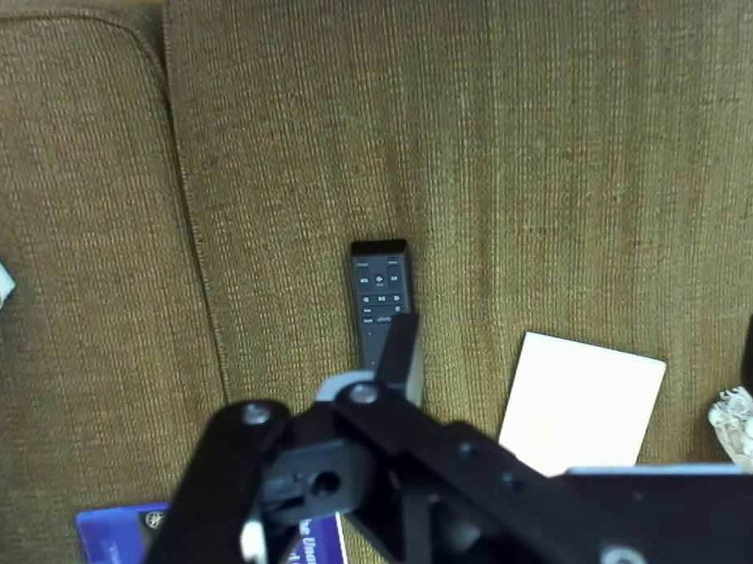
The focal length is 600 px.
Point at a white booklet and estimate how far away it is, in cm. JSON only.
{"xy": [581, 401], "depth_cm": 52.5}
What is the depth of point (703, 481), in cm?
9.3
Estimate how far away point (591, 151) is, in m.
0.47
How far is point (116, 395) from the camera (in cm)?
52.1
